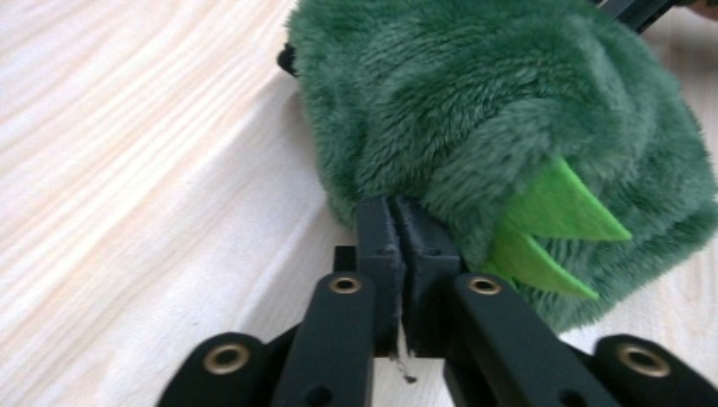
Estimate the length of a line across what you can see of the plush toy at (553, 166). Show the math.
True size ~ 12.3 cm
Edge pixels: (317, 166), (710, 166)
Size in pixels = 710 - 317 = 393 px
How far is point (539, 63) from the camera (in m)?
0.095
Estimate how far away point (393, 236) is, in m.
0.085
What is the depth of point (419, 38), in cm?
10.7
